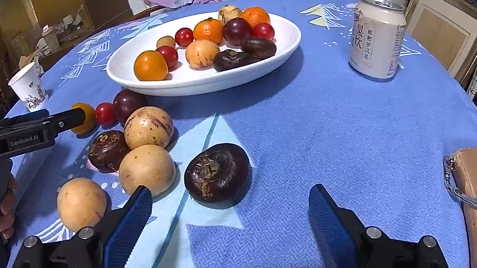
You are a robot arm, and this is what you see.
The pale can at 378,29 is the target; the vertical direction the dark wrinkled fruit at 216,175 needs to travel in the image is up.
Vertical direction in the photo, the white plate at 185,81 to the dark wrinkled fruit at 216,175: down.
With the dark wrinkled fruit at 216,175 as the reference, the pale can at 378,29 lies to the right in the picture.
